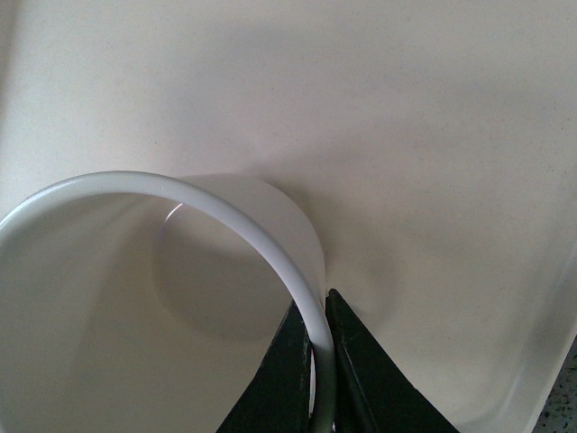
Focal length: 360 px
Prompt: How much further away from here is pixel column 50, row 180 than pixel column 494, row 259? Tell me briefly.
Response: 0.023 m farther.

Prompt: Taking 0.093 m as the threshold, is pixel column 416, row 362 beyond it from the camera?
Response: Yes

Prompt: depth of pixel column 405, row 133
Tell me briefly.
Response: Estimated at 0.155 m.

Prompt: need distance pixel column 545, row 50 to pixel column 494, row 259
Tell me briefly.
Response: Just about 0.088 m.

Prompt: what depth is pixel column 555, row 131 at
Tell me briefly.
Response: 0.147 m, roughly.

